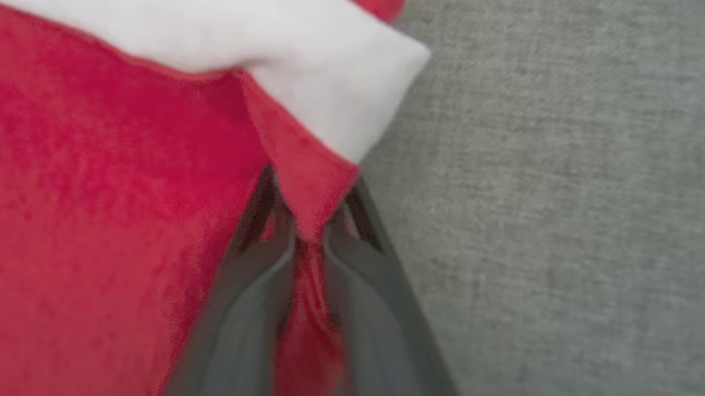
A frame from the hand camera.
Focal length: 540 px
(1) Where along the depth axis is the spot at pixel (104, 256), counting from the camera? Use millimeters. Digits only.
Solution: 100
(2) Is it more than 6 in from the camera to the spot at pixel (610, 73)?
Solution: No
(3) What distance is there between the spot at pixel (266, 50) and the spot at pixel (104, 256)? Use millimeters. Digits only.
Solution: 54
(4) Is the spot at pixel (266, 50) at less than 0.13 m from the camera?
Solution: Yes
